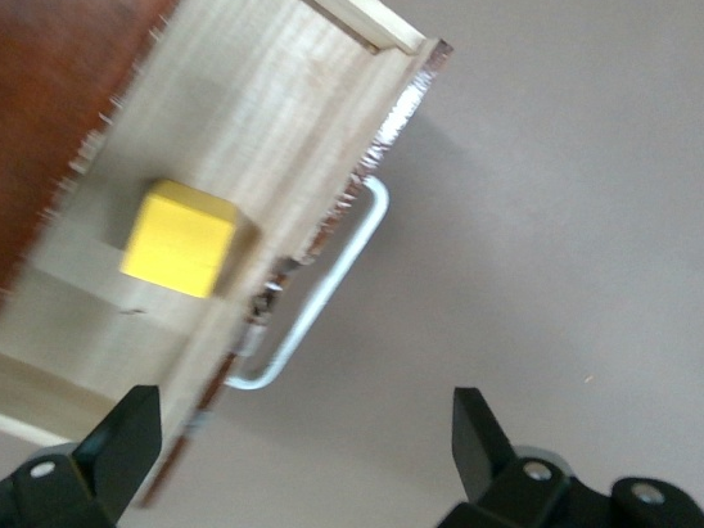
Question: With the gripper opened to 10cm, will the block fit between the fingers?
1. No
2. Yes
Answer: 2. Yes

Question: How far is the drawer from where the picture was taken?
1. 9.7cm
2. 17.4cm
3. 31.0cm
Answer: 3. 31.0cm

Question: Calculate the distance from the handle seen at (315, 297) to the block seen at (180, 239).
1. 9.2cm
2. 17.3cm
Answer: 1. 9.2cm

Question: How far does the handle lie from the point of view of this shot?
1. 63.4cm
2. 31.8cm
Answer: 2. 31.8cm

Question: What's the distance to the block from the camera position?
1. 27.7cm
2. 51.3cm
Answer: 1. 27.7cm

